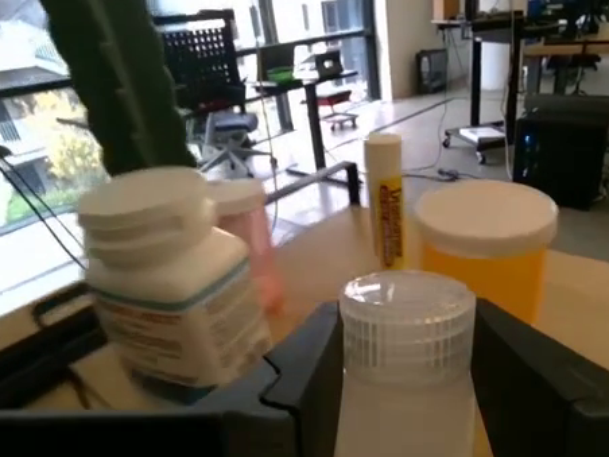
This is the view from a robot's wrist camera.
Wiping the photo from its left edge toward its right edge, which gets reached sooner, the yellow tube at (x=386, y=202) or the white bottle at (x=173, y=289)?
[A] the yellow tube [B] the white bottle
[B]

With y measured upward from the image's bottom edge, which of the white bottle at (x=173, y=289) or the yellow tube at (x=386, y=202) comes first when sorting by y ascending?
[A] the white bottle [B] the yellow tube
[A]

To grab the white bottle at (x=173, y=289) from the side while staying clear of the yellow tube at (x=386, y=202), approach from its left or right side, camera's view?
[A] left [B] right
[A]

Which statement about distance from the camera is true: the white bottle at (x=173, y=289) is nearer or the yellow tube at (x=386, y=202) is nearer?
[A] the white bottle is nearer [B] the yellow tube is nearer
[A]

